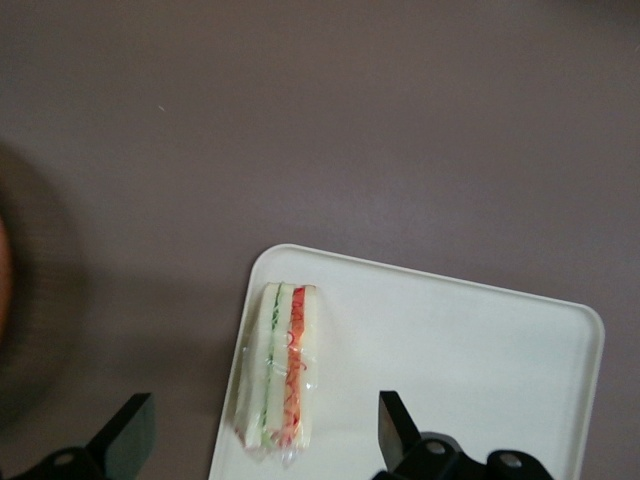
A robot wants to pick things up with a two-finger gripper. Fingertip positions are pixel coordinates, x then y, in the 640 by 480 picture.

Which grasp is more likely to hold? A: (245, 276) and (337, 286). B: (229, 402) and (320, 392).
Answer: B

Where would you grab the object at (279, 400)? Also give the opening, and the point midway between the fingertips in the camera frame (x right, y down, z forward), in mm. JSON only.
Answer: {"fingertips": [[222, 388], [333, 401]], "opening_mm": 89, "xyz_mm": [-34, 119, 306]}

